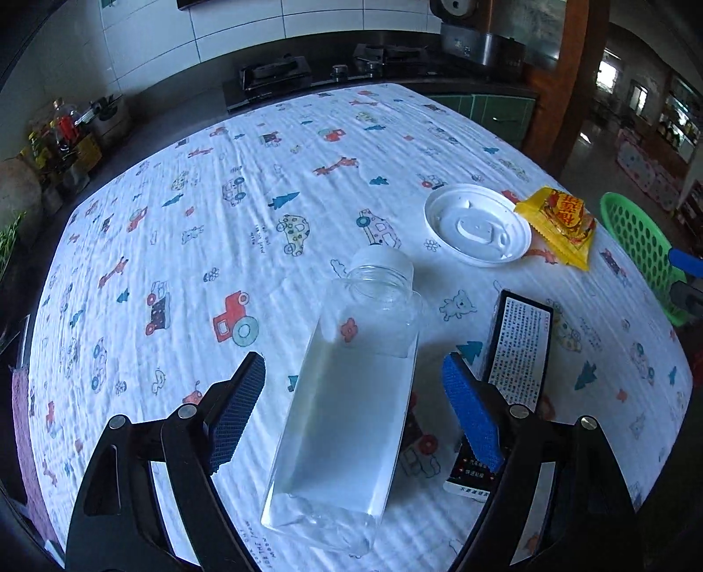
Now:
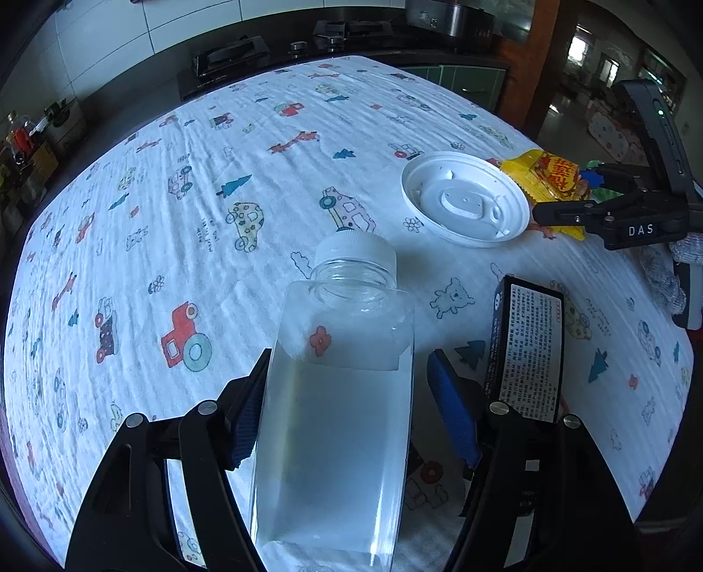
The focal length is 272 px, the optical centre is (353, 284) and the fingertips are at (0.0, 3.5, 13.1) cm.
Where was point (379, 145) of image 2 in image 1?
[409, 175]
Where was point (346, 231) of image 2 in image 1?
[376, 245]
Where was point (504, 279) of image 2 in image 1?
[501, 292]
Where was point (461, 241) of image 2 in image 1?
[470, 261]
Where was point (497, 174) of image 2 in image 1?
[508, 205]
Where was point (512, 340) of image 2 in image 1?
[503, 341]
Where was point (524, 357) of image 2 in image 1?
[512, 355]
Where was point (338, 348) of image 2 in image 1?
[362, 336]
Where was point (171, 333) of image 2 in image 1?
[222, 314]
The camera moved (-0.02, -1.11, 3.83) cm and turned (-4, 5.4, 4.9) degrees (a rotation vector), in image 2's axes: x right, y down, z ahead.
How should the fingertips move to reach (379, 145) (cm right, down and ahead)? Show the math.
Match in image 1: (409, 175)
Lens distortion: too large to triangulate
Depth ≈ 22.3 cm
Right of the camera ≈ 2.3 cm
Down from the camera ≈ -12.5 cm
Offset = (right, down, depth) - fingertips = (2.3, -12.5, 22.3) - (0.0, 3.5, 13.1) = (2.3, -16.0, 9.2) cm
Between the fingers? no
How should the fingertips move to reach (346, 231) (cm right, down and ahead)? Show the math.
Match in image 1: (376, 245)
Lens distortion: small
Corrected for the turn = (376, 245) rotated by (4, -5.4, -4.9) degrees = (346, 225)
Shift in y = 225 - 231 = -6 px, too small to triangulate
Depth ≈ 12.0 cm
Right of the camera = (x - centre x) · depth / focal length = (346 - 353) · 12.0 / 272 = -0.3 cm
Down from the camera = (y - centre y) · depth / focal length = (231 - 284) · 12.0 / 272 = -2.3 cm
Offset = (right, down, depth) - fingertips = (-0.3, -2.3, 12.0) - (0.0, 3.5, 13.1) = (-0.3, -5.8, -1.1) cm
Between the fingers? no
